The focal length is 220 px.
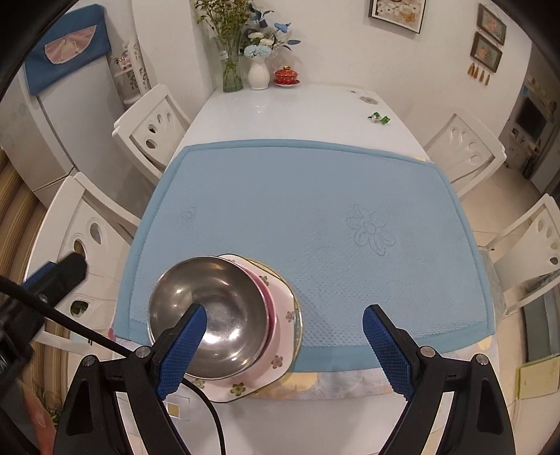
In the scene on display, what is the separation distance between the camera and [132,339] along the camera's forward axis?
0.27 meters

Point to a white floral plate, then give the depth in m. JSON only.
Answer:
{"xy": [284, 329], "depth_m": 0.252}

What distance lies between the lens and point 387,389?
9.62 inches

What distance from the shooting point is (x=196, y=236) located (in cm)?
36.7

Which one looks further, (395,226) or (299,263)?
(395,226)

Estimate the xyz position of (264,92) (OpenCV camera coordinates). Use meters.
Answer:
(-0.072, -0.652, 0.725)

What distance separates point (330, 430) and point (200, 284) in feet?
0.89

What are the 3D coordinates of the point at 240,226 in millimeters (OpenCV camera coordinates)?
(-74, -40, 377)

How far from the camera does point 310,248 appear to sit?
0.36 metres

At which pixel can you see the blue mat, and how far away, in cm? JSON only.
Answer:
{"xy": [308, 210], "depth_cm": 39.5}

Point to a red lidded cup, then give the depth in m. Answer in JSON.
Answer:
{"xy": [286, 75], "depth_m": 0.692}

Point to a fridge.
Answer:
(53, 115)

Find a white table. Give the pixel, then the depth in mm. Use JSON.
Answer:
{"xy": [287, 112], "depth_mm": 615}

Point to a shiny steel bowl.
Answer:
(210,316)

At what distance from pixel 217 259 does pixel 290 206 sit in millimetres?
234

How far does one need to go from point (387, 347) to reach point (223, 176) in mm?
445

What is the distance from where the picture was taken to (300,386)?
0.26 meters

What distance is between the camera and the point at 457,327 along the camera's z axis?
275mm

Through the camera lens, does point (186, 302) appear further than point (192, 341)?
Yes

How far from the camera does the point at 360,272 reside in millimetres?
335

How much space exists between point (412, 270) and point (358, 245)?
0.367ft

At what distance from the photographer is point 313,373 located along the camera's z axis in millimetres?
263

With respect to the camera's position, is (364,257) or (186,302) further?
(364,257)
